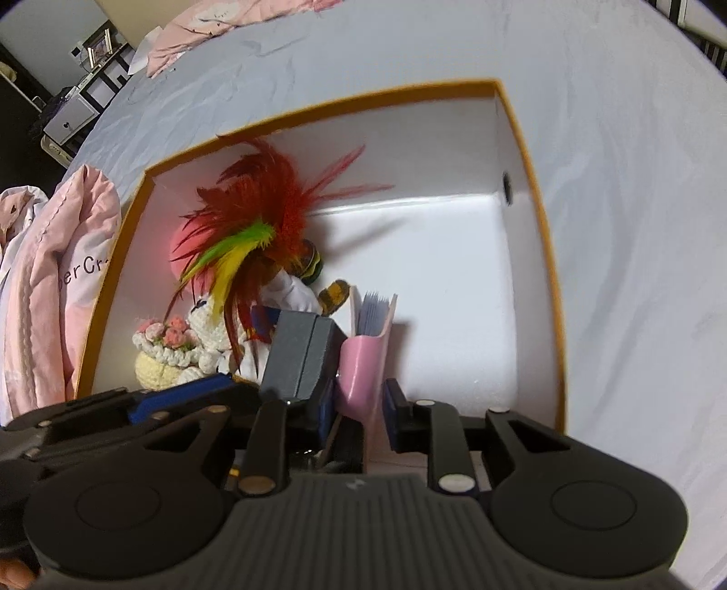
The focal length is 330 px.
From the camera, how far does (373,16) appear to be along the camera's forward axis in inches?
18.72

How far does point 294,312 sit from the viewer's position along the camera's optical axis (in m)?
0.192

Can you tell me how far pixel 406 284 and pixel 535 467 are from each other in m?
0.210

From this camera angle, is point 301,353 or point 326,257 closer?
point 301,353

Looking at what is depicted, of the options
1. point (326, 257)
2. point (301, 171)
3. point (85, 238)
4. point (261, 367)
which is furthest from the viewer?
point (85, 238)

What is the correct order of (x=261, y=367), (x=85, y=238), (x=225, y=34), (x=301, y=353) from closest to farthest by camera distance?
(x=301, y=353)
(x=261, y=367)
(x=85, y=238)
(x=225, y=34)

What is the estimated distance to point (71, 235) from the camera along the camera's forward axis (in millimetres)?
328

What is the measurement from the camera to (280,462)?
0.213 feet

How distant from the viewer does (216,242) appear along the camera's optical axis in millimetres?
221

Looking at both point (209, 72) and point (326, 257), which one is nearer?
point (326, 257)

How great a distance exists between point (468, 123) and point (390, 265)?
0.127 metres

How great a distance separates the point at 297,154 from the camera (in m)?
0.234

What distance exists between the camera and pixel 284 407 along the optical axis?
92 millimetres

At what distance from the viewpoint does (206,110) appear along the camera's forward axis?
0.494 metres

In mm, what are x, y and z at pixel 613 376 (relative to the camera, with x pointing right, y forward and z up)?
(182, 189, -51)

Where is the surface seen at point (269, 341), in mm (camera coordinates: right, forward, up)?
(-58, 219, -23)

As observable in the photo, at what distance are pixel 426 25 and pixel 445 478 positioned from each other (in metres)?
0.619

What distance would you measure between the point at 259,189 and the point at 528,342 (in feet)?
0.669

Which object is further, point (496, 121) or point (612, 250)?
point (612, 250)

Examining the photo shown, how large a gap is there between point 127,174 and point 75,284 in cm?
30.3

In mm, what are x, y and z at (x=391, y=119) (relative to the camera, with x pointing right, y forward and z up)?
(23, 199, 122)

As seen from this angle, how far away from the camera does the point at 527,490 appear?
0.170 feet
